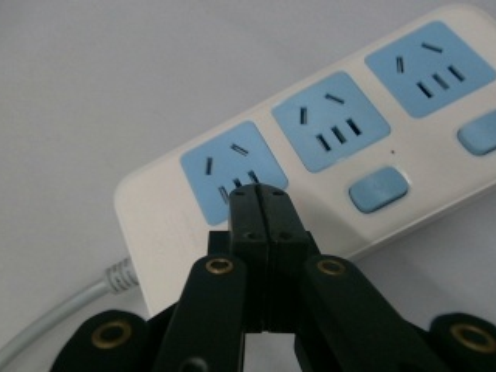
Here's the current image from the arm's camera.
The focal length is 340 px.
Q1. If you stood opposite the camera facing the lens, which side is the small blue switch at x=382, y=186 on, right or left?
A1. left

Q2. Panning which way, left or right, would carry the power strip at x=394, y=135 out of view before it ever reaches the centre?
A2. left

